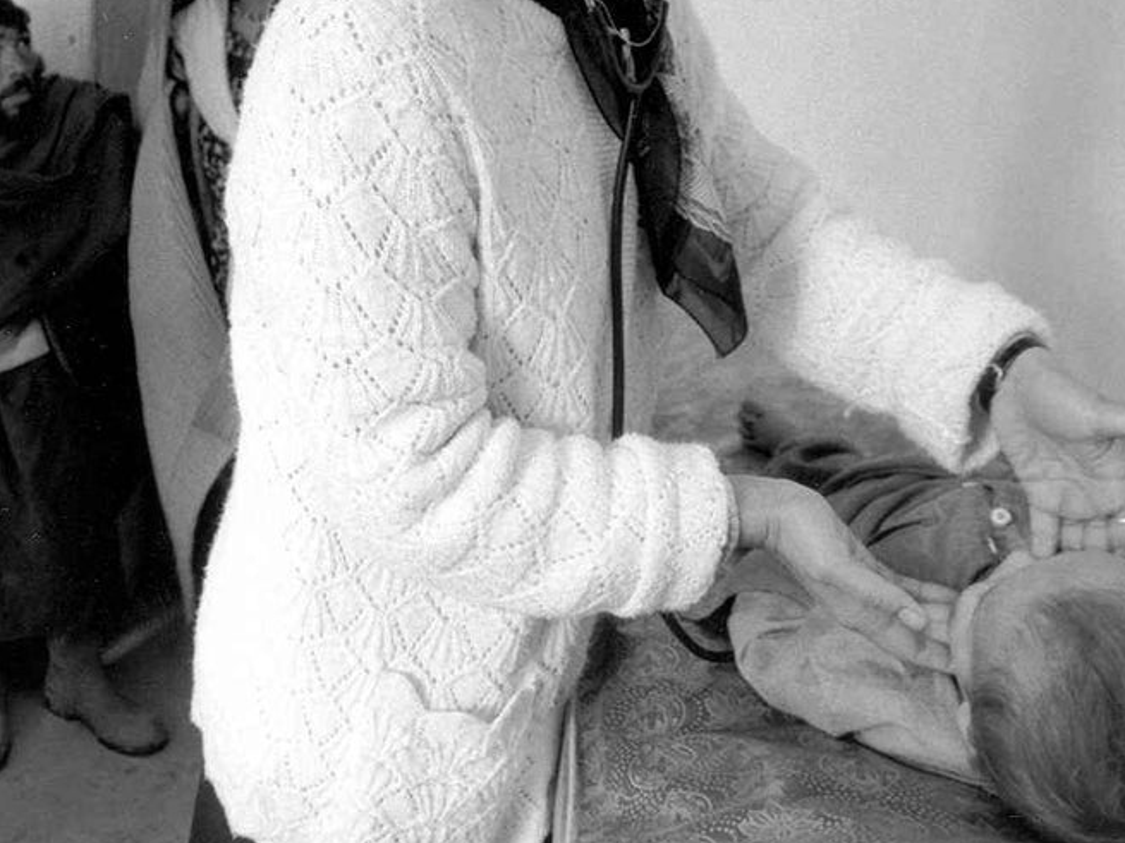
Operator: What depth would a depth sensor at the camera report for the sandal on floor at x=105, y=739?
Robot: 3.15 m.
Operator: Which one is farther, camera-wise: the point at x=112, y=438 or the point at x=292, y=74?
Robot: The point at x=112, y=438.
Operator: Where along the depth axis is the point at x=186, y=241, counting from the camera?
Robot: 3.02 m.
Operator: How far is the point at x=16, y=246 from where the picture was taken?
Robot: 3.04 m.
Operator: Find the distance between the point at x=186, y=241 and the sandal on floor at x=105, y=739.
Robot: 0.90 m.
